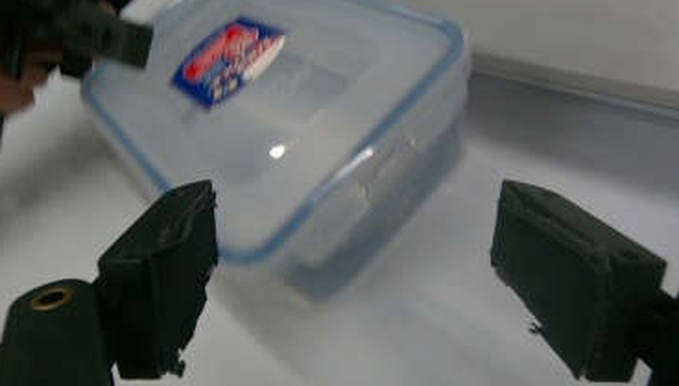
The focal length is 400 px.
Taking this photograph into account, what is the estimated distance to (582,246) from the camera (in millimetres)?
71

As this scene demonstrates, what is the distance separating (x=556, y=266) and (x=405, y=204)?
0.117 meters

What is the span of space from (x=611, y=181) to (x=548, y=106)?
1.92 inches

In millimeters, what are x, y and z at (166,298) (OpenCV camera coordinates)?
(-30, 18, 68)

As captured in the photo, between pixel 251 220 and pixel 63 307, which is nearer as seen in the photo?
pixel 63 307

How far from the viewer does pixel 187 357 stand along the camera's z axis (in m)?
0.187

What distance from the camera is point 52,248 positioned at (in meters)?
0.256

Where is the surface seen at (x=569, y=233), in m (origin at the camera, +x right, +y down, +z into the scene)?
(0.041, 0.007, 0.074)

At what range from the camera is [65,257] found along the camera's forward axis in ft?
0.813

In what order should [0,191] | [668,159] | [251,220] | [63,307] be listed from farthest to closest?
[0,191] → [668,159] → [251,220] → [63,307]

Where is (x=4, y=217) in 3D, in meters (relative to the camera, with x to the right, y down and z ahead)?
(-0.253, 0.018, 0.289)

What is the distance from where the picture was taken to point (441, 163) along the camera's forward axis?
200 mm

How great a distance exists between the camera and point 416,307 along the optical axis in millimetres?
168

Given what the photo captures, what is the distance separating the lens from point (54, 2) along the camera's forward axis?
7.30 inches

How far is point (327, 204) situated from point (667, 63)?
0.170m

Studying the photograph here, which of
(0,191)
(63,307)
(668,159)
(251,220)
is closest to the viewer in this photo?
(63,307)

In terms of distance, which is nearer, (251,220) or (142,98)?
(251,220)

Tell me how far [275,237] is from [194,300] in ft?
0.163

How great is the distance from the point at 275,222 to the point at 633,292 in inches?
3.67

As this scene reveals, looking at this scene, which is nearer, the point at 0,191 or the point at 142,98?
the point at 142,98

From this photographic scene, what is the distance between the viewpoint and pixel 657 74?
0.604 feet

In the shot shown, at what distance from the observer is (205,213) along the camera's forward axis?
0.084m

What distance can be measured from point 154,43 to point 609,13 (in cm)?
23.9
